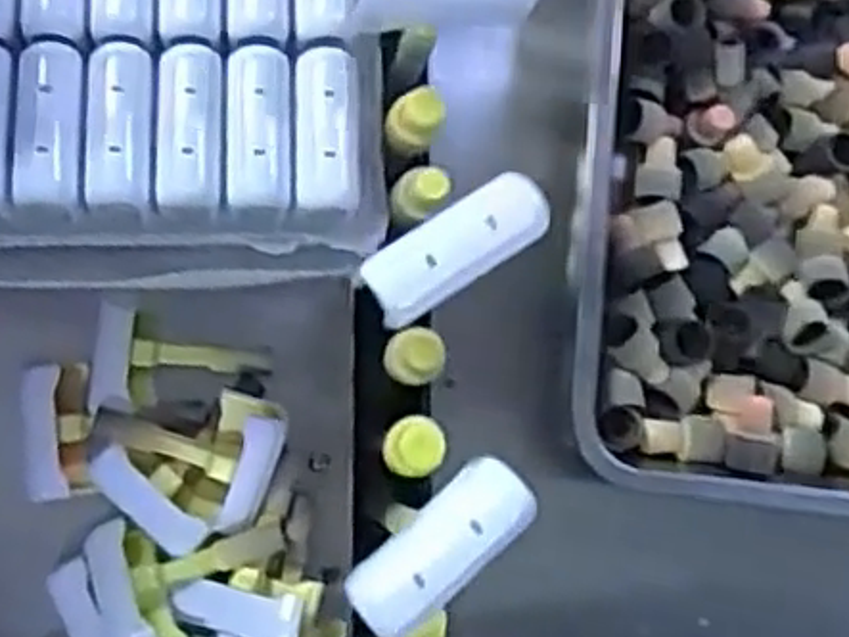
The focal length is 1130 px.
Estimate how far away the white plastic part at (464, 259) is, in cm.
44.1
